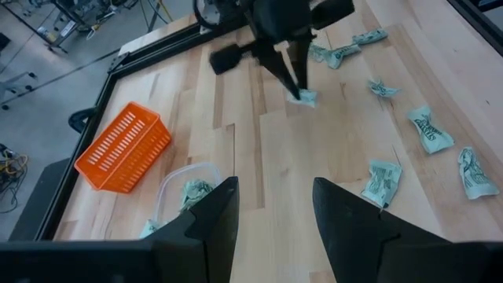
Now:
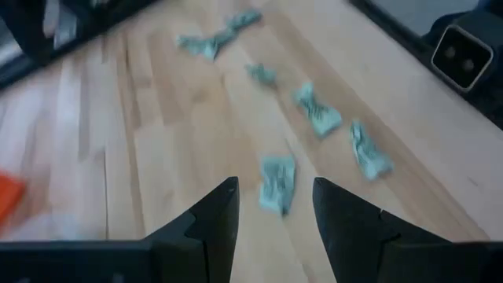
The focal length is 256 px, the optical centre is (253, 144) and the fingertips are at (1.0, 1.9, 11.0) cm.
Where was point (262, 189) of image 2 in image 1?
[368, 184]
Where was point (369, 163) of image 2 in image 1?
[474, 185]
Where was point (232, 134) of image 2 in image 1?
[346, 136]
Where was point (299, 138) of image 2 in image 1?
[408, 151]
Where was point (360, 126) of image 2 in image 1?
[472, 154]
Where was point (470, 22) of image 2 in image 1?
out of view
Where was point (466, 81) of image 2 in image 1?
out of view
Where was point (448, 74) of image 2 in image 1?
out of view
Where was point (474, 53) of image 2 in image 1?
out of view
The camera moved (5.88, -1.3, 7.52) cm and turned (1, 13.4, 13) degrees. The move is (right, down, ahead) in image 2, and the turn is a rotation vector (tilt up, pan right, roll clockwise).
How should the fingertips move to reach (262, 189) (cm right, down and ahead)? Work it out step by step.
Same point in image 1: (368, 184)
Lens distortion: small
With the camera's turn undone = (368, 184) rotated by (-1, -13.4, -13) degrees = (308, 167)
Disparity in x = 308 - 262 = 46 px
Pixels from centre = 308 - 253 = 55 px
Depth = (focal length × move right - pixels from centre × move ahead) / disparity = (256 × 5.88 - 55 × 7.52) / 46 = (1505.28 - 413.6) / 46 = 1091.68 / 46 = 23.7 cm
Right of the camera = (x - centre x) × depth / focal length = (262 - 253) × 23.7 / 256 = 0.8 cm
Down from the camera = (y - centre y) × depth / focal length = (189 - 144) × 23.7 / 256 = 4.2 cm
From the fingertips = (right, down, depth) - fingertips = (0.8, 4.2, 23.7) - (1.0, 1.9, 11.0) = (-0.2, 2.3, 12.7) cm
Between the fingers? no
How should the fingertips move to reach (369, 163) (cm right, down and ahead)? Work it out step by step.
Same point in image 1: (474, 185)
Lens distortion: small, but the point shifts too little to triangulate reliably
Estimated depth ≈ 20.6 cm
Right of the camera = (x - centre x) × depth / focal length = (369 - 253) × 20.6 / 256 = 9.3 cm
Down from the camera = (y - centre y) × depth / focal length = (163 - 144) × 20.6 / 256 = 1.5 cm
From the fingertips = (right, down, depth) - fingertips = (9.3, 1.5, 20.6) - (1.0, 1.9, 11.0) = (8.3, -0.4, 9.6) cm
Between the fingers? no
